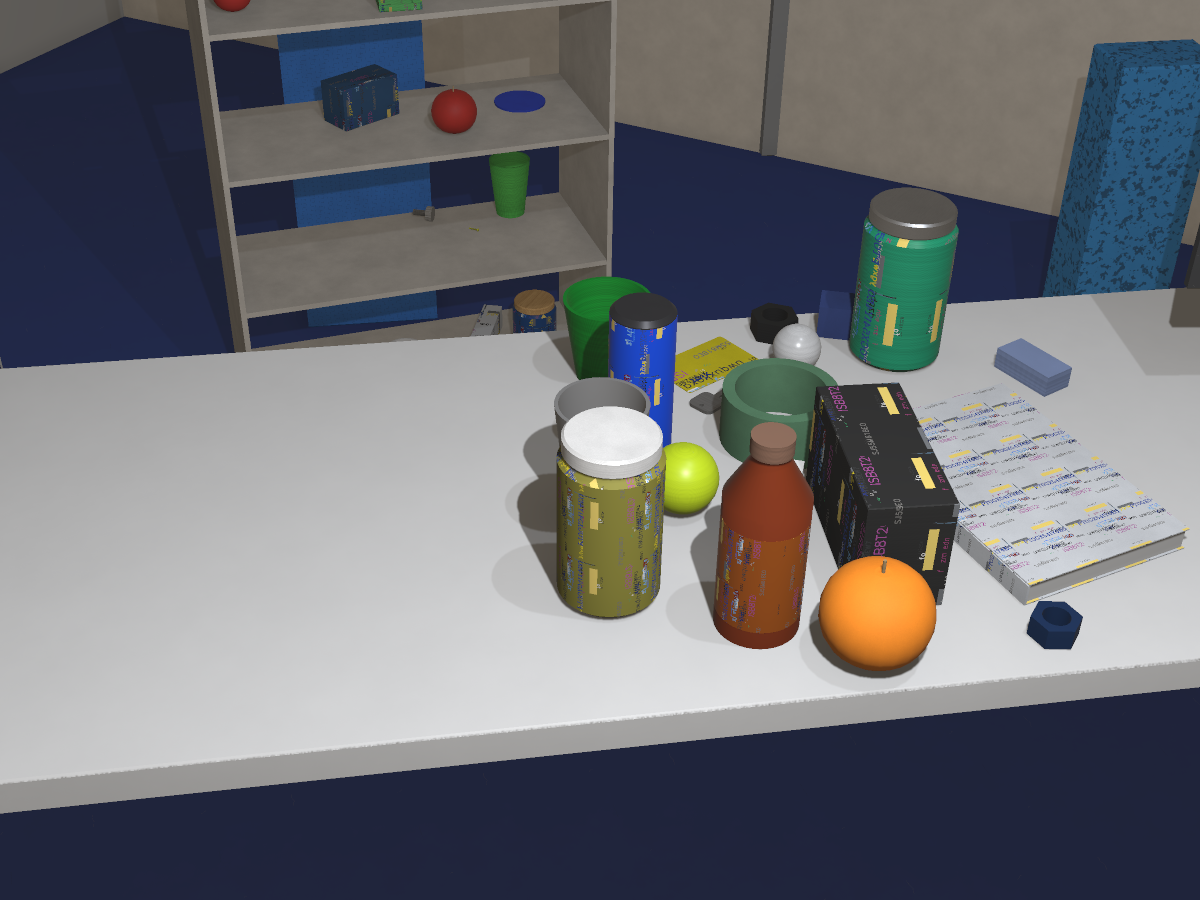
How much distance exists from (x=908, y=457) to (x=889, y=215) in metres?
0.282

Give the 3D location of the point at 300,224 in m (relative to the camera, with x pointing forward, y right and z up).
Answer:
(3.058, -0.587, 0.442)

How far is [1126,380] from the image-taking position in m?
1.383

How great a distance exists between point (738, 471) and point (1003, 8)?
273.4 cm

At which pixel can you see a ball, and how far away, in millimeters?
(689, 478), 1179 millimeters

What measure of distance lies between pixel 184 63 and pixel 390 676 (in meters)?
3.650

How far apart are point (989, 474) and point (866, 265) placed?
0.227 m

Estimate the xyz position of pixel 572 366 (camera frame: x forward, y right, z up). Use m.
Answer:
(1.389, -0.024, 0.074)

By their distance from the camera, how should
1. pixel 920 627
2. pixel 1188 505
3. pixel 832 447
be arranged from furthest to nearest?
1. pixel 1188 505
2. pixel 832 447
3. pixel 920 627

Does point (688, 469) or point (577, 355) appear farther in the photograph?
point (577, 355)

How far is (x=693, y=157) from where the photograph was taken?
3.892 meters

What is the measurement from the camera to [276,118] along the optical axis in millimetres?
2797

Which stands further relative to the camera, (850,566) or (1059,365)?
(1059,365)

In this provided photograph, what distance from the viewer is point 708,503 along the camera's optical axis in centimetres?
120.1

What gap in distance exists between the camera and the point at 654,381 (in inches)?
48.05

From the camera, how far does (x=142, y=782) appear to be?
1.000 m

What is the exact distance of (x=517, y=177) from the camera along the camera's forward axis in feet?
9.787

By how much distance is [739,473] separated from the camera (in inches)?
40.92
